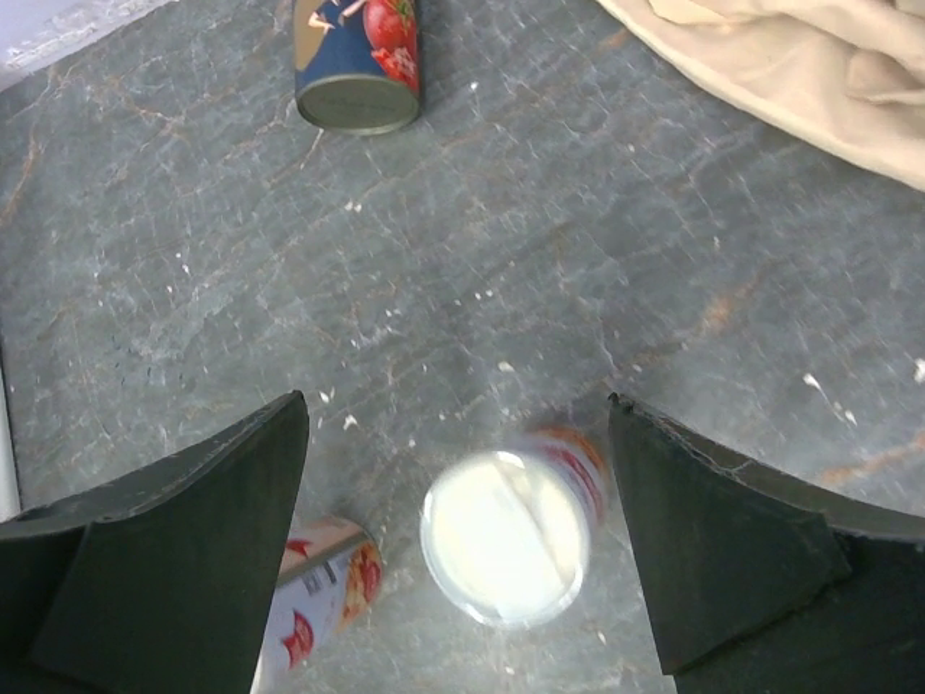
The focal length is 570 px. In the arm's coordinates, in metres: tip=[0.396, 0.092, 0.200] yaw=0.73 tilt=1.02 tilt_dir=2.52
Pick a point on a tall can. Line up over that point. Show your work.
Tall can: at (512, 516)
Where the gripper would land: (567, 406)
Gap right in the image: about -0.001 m
Gap up in the image: about -0.040 m
Image right, in the arm's axes = (cos(yaw), sin(yaw)) = (cos(0.73), sin(0.73)) = (0.745, 0.667)
Image up, in the arm's axes = (-sin(yaw), cos(yaw)) = (-0.667, 0.745)
Move = gap right * image right + gap up * image up = -0.001 * (0.745, 0.667) + (-0.040) * (-0.667, 0.745) = (0.026, -0.030) m
Target = tip + move = (0.396, 0.092) + (0.026, -0.030) = (0.422, 0.062) m
Distance to move = sqrt(0.026^2 + (-0.030)^2) = 0.040 m
Lined up before the move (within 0.02 m)? 0.040 >= 0.02, so no
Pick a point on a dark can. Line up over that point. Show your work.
Dark can: at (357, 80)
Where the gripper would land: (567, 406)
Gap right in the image: about -0.098 m
Gap up in the image: about 0.176 m
Image right, in the arm's axes = (cos(yaw), sin(yaw)) = (cos(0.73), sin(0.73)) = (0.745, 0.667)
Image up, in the arm's axes = (-sin(yaw), cos(yaw)) = (-0.667, 0.745)
Move = gap right * image right + gap up * image up = -0.098 * (0.745, 0.667) + 0.176 * (-0.667, 0.745) = (-0.190, 0.066) m
Target = tip + move = (0.396, 0.092) + (-0.190, 0.066) = (0.206, 0.158) m
Distance to move = sqrt((-0.190)^2 + 0.066^2) = 0.201 m
Lined up before the move (within 0.02 m)? 0.201 >= 0.02, so no
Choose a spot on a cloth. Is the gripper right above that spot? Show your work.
Cloth: at (830, 71)
Where the gripper would land: (567, 406)
Gap right in the image: about 0.135 m
Gap up in the image: about 0.163 m
Image right, in the arm's axes = (cos(yaw), sin(yaw)) = (cos(0.73), sin(0.73)) = (0.745, 0.667)
Image up, in the arm's axes = (-sin(yaw), cos(yaw)) = (-0.667, 0.745)
Move = gap right * image right + gap up * image up = 0.135 * (0.745, 0.667) + 0.163 * (-0.667, 0.745) = (-0.008, 0.211) m
Target = tip + move = (0.396, 0.092) + (-0.008, 0.211) = (0.388, 0.303) m
Distance to move = sqrt((-0.008)^2 + 0.211^2) = 0.211 m
Lined up (within 0.02 m)? 0.211 >= 0.02, so no
